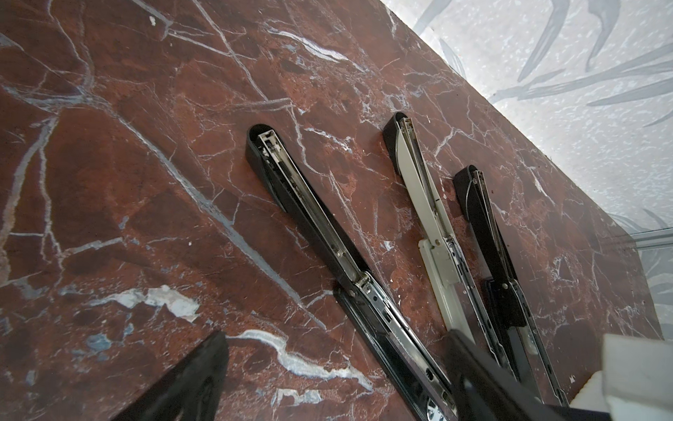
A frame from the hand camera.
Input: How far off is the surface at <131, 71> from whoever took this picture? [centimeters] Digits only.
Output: 18.1
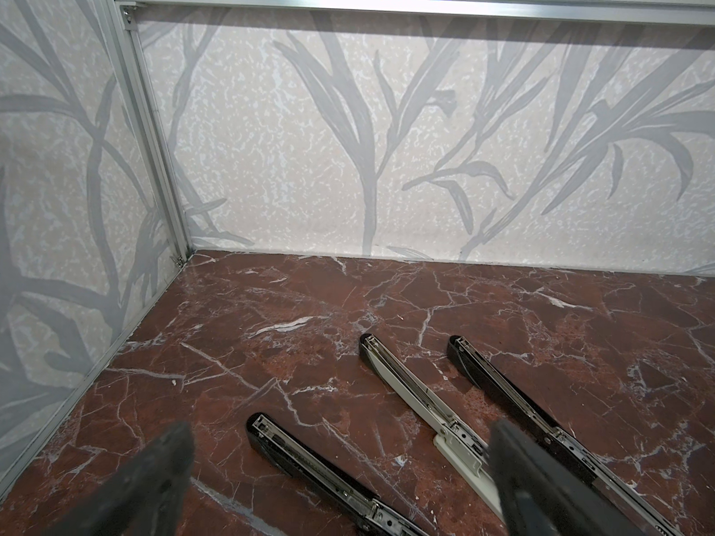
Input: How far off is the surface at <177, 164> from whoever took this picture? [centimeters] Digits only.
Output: 54.4
